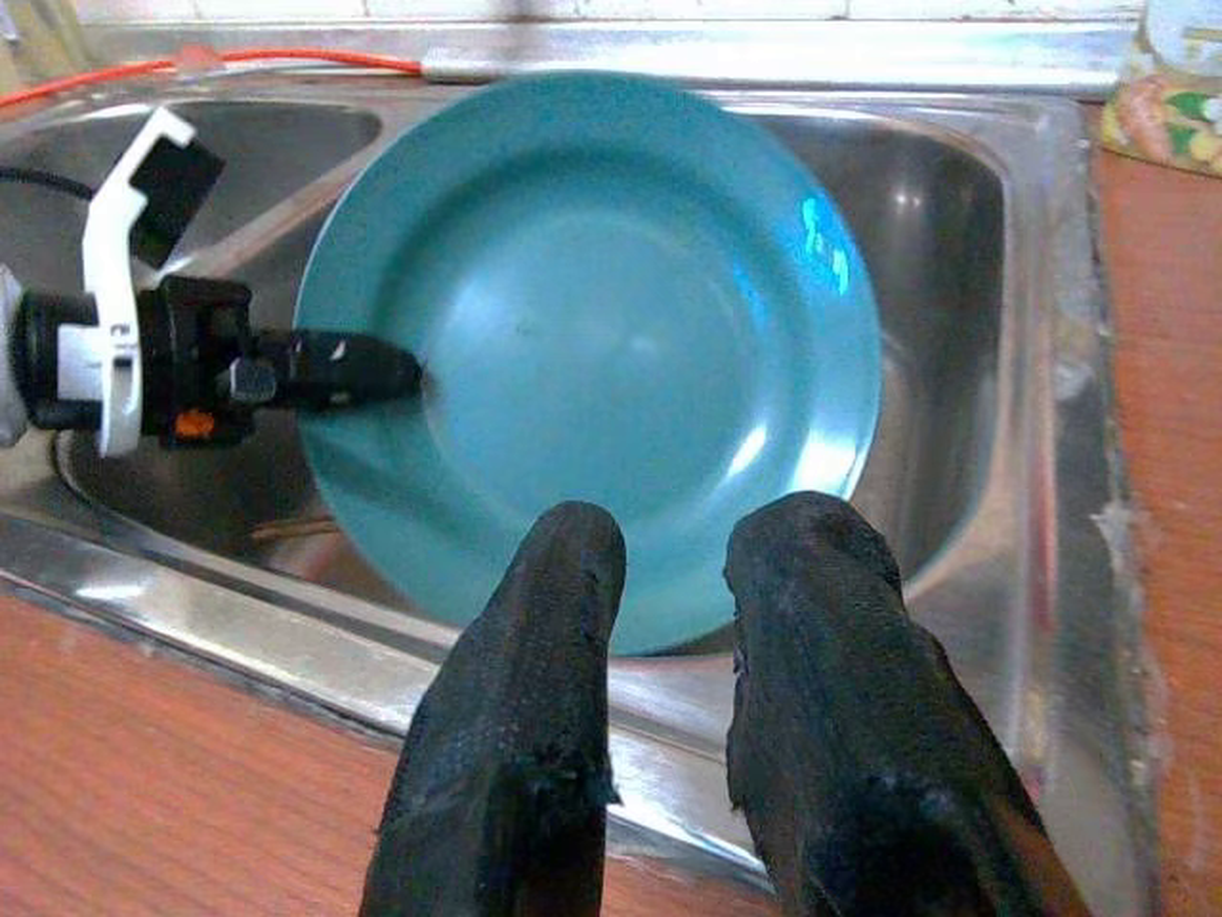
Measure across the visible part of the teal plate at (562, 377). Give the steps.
Real size ≈ 21.0 cm
Edge pixels: (379, 571), (781, 149)
Apparent size = √((781 − 379)² + (571 − 149)²) = 583 px
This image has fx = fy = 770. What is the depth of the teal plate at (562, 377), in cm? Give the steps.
Distance = focal length × real size / apparent size = 770 × 21.0 / 583 = 27.7 cm
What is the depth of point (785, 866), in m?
0.067
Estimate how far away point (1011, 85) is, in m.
0.415
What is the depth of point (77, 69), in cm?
66.3
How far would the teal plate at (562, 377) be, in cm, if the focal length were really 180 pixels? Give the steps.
Distance = focal length × real size / apparent size = 180 × 21.0 / 583 = 6.5 cm
